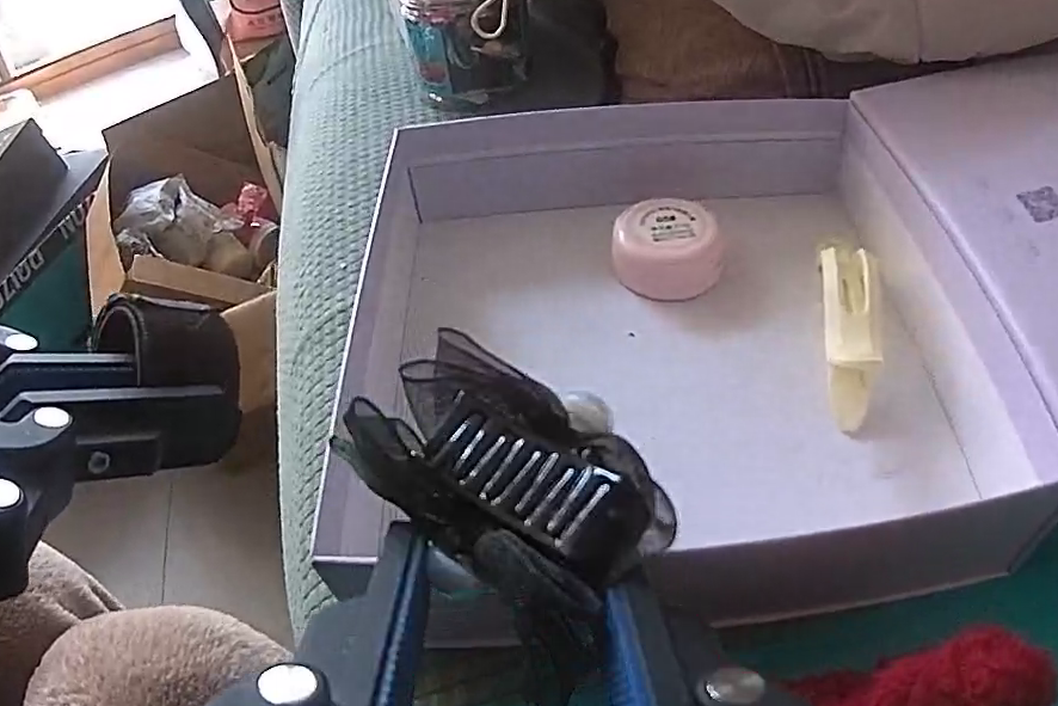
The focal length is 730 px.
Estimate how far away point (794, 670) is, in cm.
19.6
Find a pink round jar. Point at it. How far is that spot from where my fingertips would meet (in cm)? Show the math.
Where the fingertips would meet: pixel (511, 551), depth ≈ 12.9 cm
Pink round jar: pixel (669, 245), depth ≈ 30.1 cm
Ahead = object depth - fingertip depth = 30.1 - 12.9 = 17.2 cm
Right of the fingertips ≈ 6.8 cm
Down from the fingertips ≈ -8.0 cm
Straight-line distance = sqrt(ahead^2 + right^2 + down^2) = sqrt(17.2^2 + 6.8^2 + (-8.0)^2) = 20.2 cm
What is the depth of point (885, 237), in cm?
29.3
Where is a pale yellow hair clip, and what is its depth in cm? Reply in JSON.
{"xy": [852, 323], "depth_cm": 24.7}
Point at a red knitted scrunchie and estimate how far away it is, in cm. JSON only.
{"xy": [953, 691], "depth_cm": 12.9}
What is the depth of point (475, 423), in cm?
12.5
